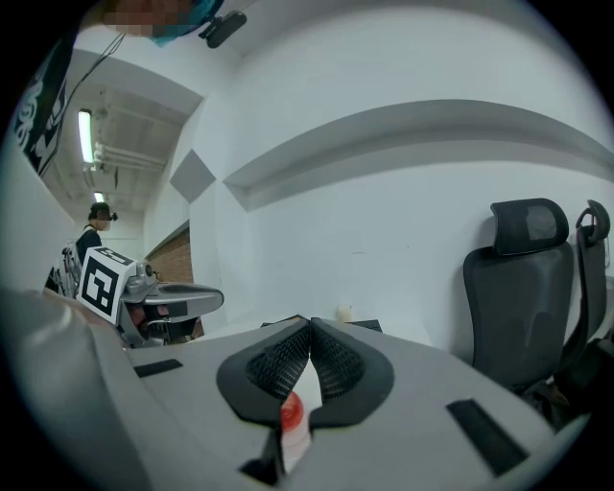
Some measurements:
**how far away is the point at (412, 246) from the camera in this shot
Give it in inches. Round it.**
18 in from the camera.

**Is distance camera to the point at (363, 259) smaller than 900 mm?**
Yes

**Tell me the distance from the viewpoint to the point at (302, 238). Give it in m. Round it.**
About 0.64 m.

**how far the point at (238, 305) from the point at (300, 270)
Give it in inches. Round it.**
Straight line: 16 in.

